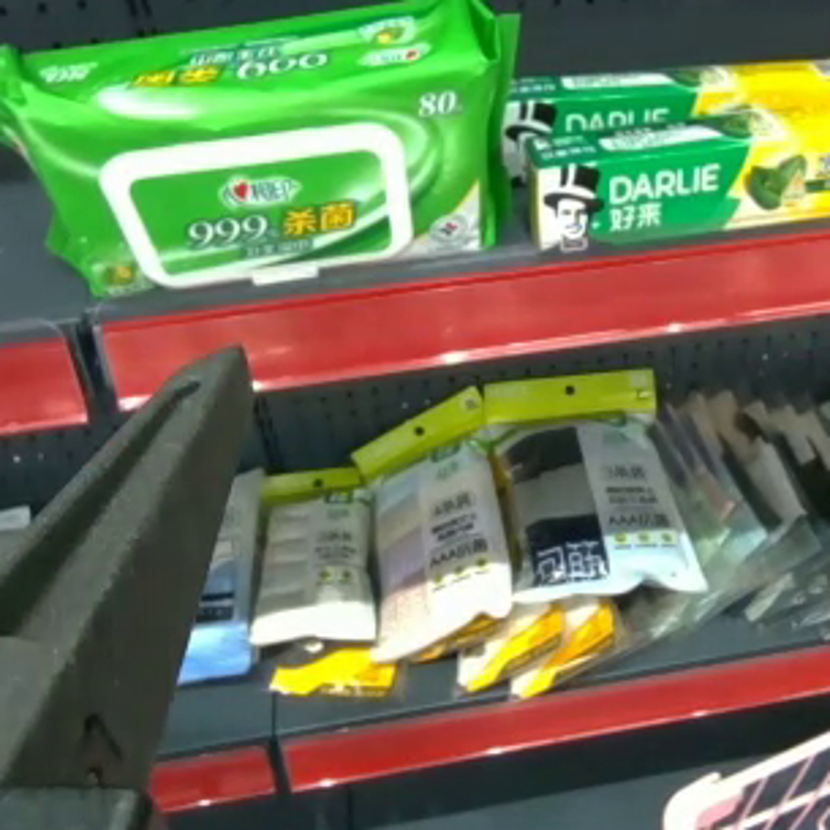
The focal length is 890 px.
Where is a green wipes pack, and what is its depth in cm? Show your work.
Position in the image: (265, 151)
Opposite edges: (35, 176), (499, 115)
Apparent span = √((499 - 35)² + (176 - 115)²) = 468 px
Physical span ≈ 18.6 cm
Distance = focal length × physical span / apparent span = 890 × 18.6 / 468 = 35.4 cm
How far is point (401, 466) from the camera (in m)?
0.882
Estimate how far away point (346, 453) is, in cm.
91.0
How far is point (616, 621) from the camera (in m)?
0.804
